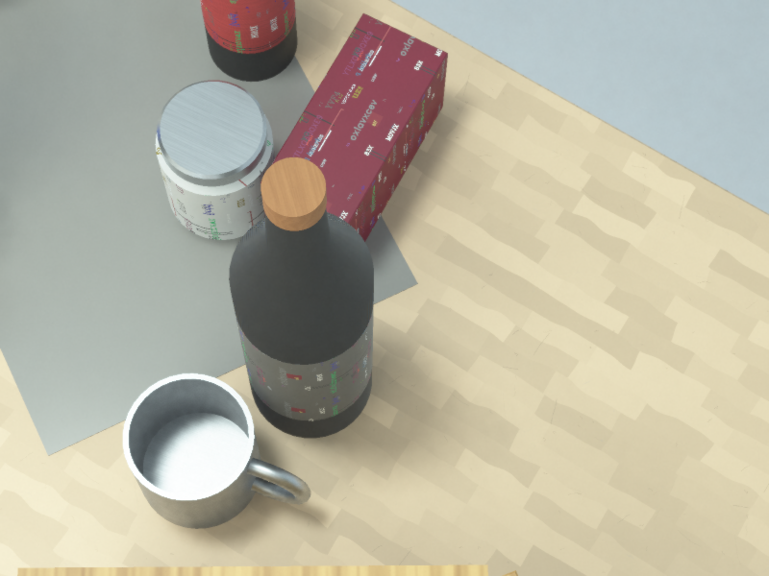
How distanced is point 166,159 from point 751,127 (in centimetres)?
98.8

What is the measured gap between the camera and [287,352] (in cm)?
90.4

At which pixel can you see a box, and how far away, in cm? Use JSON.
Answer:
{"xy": [369, 118], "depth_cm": 105.3}

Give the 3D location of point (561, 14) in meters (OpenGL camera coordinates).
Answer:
(0.196, 0.302, -1.899)

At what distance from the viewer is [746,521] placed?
1.05 meters

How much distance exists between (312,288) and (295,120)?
0.30 metres

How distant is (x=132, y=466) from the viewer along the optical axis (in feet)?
3.21

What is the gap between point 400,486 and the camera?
41.48 inches

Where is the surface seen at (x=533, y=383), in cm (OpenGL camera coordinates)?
(9.4, -6.0, -107.7)

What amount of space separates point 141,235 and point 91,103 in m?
0.10

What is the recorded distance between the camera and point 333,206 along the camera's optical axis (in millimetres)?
1032

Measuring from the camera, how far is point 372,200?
1.06m

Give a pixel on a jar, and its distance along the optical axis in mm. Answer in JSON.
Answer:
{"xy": [214, 157], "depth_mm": 1020}

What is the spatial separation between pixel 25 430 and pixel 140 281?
118 millimetres

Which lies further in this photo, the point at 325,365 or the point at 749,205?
the point at 749,205

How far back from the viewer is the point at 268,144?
41.06 inches

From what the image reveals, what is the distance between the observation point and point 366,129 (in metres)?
1.05

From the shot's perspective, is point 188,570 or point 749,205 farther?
point 749,205

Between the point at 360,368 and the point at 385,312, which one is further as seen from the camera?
the point at 385,312
